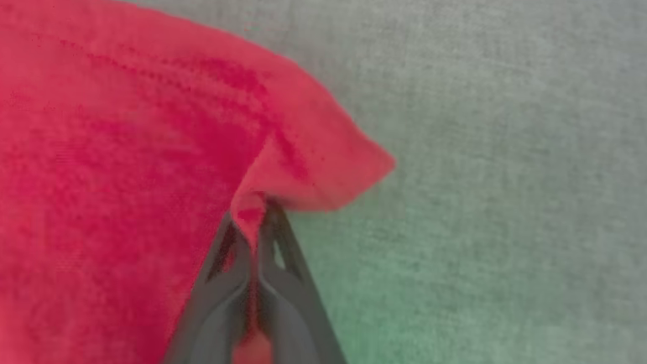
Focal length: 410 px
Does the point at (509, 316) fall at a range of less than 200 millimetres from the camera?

Yes.

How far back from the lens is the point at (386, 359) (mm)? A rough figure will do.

130

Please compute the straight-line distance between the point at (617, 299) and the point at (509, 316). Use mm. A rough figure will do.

36

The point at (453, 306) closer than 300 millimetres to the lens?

Yes.

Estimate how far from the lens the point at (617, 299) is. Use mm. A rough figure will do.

149

